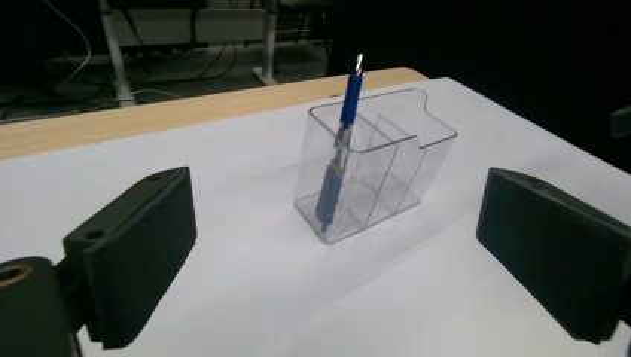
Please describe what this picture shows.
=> A robotic gripper with two dark jaws is positioned over a white-covered table, on which a clear plastic organiser holds a blue pen.
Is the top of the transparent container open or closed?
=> Open
closest to cam between the point at (433, 246) and the blue pen at (338, 153)?
=> the blue pen at (338, 153)
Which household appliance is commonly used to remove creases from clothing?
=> An iron
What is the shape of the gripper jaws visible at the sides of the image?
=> Block-like, with flat faces
